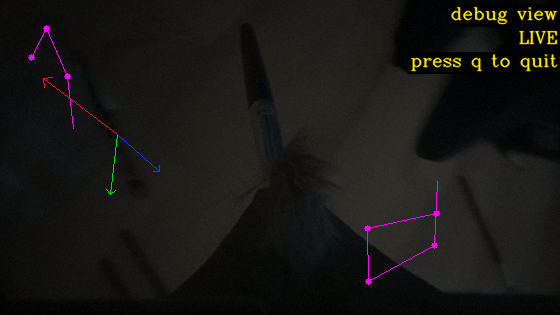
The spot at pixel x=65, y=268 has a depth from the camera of 0.231m.
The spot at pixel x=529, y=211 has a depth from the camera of 0.576m.
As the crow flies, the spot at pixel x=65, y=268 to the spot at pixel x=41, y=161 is 0.060m.
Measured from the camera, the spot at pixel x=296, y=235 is 0.083m away.
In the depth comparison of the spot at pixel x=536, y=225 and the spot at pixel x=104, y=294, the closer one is the spot at pixel x=104, y=294.
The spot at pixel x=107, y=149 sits 0.257m from the camera.
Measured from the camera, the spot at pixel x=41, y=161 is 0.232m away.
